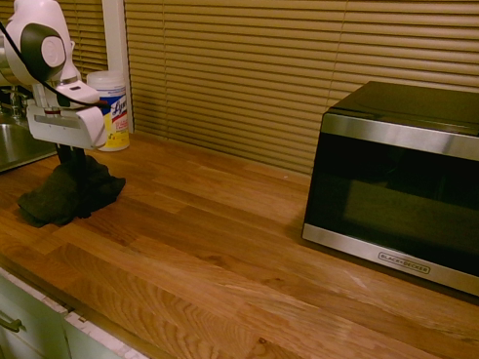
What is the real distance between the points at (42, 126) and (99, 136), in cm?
15.3
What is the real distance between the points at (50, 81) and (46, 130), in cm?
12.1
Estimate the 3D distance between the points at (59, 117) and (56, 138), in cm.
4.8
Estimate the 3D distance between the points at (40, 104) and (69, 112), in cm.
6.3
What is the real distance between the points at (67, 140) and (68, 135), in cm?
1.4
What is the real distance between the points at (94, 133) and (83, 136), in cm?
2.8
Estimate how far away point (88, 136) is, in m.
0.698
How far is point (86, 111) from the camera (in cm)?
68.1
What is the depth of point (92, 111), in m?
0.689
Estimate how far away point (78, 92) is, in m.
0.680
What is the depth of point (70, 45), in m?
0.682
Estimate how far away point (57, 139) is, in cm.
76.2
